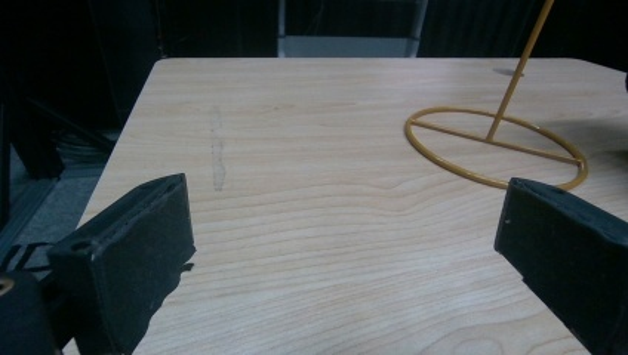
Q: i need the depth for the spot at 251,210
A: Around 20.8 cm
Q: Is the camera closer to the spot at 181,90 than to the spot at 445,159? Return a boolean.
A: False
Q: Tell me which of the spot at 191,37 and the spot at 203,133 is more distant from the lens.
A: The spot at 191,37
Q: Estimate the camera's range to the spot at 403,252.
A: Around 18.7 cm
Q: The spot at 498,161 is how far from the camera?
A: Around 28.1 cm
